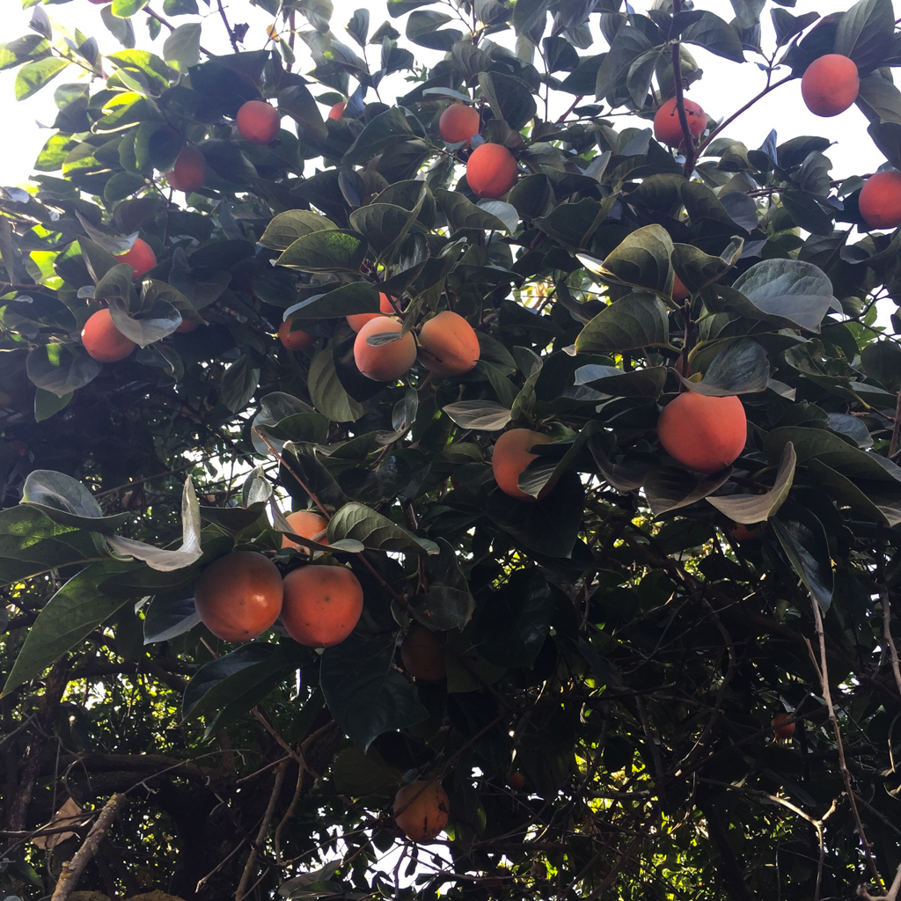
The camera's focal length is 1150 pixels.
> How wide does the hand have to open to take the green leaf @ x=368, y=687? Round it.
That'd be about 3in.
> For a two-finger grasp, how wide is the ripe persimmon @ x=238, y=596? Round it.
3in, roughly.
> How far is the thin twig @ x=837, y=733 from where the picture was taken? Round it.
Somewhere near 38in.
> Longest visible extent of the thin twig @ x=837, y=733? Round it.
Looks like 10in.
